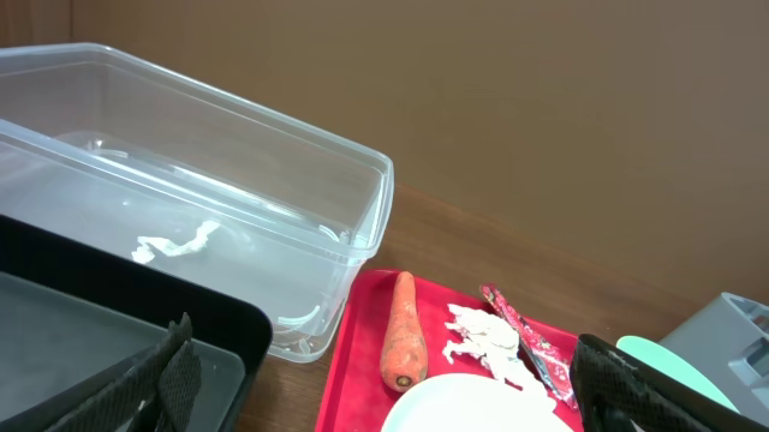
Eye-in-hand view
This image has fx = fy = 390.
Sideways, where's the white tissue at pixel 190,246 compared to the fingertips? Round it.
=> I'd say 16 centimetres to the left.
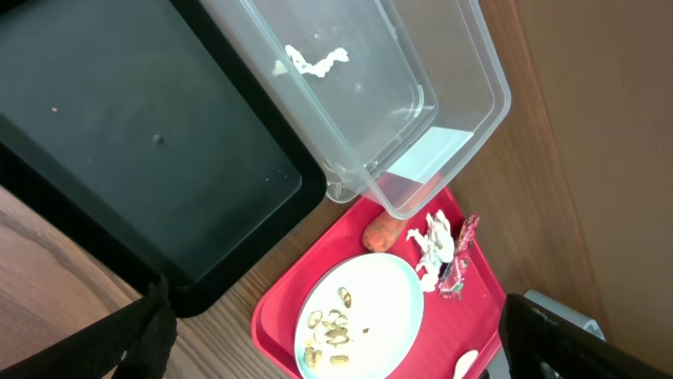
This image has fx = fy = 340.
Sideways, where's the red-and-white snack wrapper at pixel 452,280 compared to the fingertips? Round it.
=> I'd say 17 centimetres to the right.
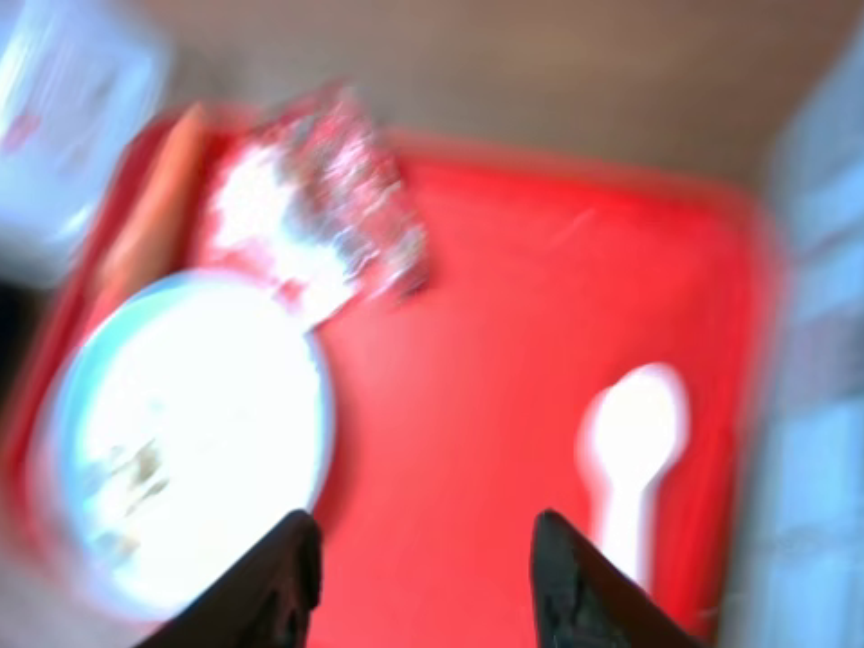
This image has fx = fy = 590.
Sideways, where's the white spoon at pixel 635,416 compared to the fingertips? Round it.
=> I'd say 10 centimetres to the right.
